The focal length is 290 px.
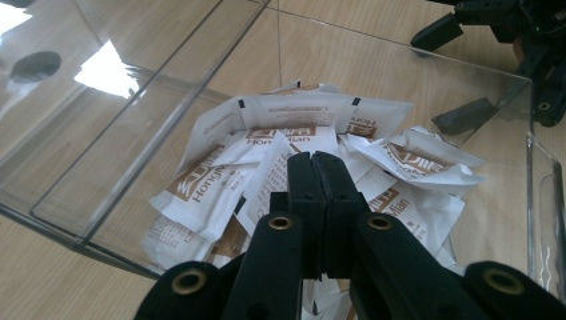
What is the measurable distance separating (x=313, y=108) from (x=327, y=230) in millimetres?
107

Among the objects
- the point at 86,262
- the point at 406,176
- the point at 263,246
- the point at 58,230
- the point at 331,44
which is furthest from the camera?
the point at 86,262

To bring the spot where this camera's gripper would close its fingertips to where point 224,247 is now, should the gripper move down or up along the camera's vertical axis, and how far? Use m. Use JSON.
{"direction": "down", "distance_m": 0.037}

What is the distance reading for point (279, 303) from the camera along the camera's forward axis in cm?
5.0

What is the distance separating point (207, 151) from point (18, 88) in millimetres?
231

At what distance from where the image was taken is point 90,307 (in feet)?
0.58

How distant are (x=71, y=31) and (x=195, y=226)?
0.30 meters

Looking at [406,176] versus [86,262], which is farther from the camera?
[86,262]

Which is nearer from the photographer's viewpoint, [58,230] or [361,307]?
[361,307]

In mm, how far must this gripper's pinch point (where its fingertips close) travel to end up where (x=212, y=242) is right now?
62

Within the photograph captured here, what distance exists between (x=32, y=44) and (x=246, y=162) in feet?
1.00

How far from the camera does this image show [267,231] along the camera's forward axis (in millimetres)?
69

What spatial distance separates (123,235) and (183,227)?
0.08 meters

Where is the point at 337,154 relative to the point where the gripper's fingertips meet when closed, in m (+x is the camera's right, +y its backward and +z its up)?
(0.020, -0.045, 0.011)

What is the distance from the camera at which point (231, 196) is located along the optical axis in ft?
0.49

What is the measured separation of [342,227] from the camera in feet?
0.26

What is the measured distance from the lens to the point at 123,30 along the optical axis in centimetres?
31.4

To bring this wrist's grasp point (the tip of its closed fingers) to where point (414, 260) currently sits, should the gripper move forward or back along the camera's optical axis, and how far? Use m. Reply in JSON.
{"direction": "back", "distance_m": 0.055}

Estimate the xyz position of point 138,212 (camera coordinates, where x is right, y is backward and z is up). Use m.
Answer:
(-0.105, -0.209, -0.038)

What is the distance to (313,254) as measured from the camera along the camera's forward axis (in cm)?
8.1

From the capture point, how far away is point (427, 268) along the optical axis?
57 millimetres

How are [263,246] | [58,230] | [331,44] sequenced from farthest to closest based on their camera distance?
[331,44]
[58,230]
[263,246]

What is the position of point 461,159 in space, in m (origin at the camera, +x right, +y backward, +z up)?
(0.093, -0.151, 0.000)

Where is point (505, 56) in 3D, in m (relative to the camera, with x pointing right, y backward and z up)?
(0.218, -0.282, 0.102)

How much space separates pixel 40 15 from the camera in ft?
1.07

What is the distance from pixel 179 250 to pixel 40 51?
293 millimetres

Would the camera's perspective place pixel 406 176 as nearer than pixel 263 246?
No
